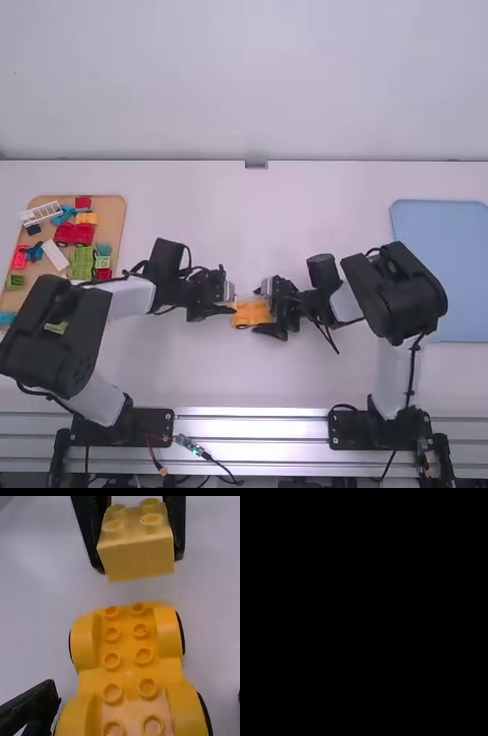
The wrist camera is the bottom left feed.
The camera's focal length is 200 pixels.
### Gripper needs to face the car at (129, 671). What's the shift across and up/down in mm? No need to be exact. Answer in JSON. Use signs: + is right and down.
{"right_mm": -10, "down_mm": -7}

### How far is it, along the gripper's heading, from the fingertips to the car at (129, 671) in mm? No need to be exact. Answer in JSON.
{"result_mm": 5}

